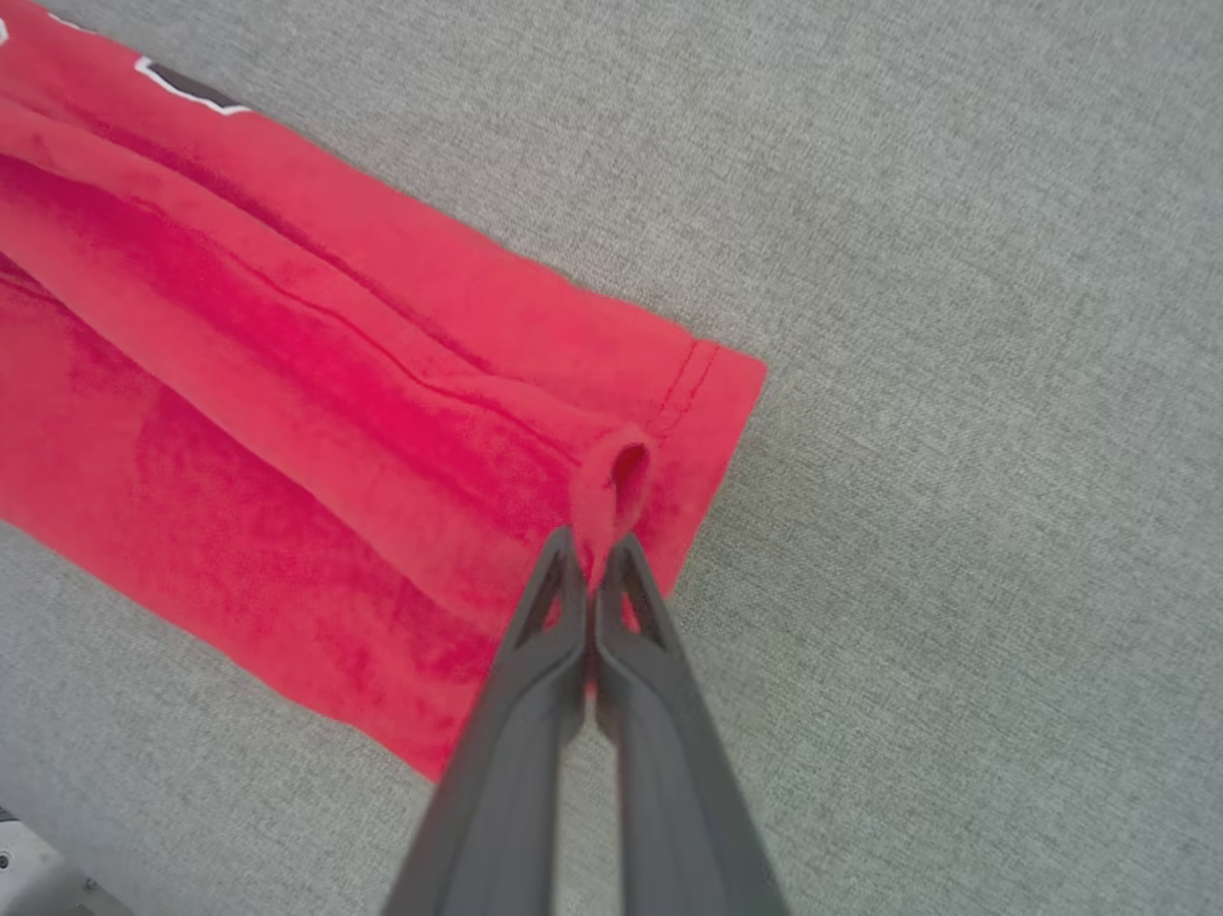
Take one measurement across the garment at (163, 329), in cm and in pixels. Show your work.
Real size ≈ 12.2 cm
Edge pixels: (54, 549), (269, 120)
Size in the image = √((269 − 54)² + (549 − 120)²) = 480 px
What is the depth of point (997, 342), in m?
0.164
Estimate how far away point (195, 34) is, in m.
0.190
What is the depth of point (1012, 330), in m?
0.165
